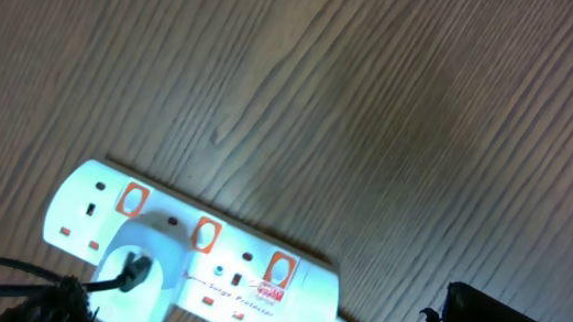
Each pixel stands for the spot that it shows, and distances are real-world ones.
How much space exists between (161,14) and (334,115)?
143mm

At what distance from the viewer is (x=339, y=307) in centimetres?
25.8

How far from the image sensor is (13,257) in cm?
26.4

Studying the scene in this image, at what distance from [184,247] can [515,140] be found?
0.230m

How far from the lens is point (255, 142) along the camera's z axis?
0.835ft

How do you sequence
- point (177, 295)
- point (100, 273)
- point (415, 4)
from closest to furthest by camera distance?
point (100, 273) < point (177, 295) < point (415, 4)

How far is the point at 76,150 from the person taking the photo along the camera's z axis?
258 millimetres

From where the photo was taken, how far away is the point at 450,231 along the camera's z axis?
0.829 feet

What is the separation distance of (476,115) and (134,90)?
24.1 centimetres

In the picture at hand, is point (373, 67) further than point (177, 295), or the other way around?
point (373, 67)

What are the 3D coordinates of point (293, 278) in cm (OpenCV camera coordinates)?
(0.4, 7.7, 23.2)

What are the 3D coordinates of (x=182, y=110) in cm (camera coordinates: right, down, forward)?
(-7.5, -3.6, 25.5)

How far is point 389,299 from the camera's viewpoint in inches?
10.11

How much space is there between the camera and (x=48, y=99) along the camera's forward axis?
0.843 feet

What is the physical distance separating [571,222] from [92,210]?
1.068 ft

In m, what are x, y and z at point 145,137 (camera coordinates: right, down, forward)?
(-0.103, -0.017, 0.256)

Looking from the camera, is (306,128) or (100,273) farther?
(306,128)

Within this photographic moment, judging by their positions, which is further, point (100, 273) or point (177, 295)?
point (177, 295)

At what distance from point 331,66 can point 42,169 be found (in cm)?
22.7

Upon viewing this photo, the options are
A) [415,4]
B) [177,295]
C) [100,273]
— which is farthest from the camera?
[415,4]

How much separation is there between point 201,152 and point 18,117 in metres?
0.143

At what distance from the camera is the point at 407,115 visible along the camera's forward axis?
250 millimetres

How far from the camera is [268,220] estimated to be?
10.11 inches
